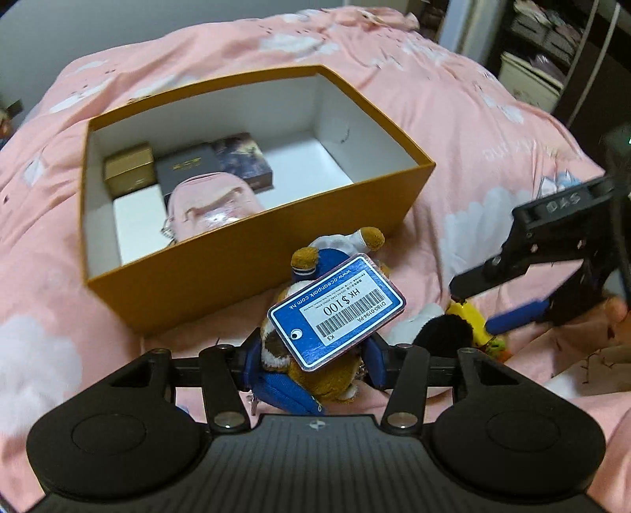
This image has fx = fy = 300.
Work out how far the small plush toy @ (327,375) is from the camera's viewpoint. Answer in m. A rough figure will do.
0.13 m
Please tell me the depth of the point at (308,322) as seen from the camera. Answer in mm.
122 mm
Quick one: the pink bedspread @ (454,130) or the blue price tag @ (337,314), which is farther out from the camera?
The pink bedspread
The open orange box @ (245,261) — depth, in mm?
207 mm
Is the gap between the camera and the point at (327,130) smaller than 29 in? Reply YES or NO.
YES
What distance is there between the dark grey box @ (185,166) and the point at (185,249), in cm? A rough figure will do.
18 cm
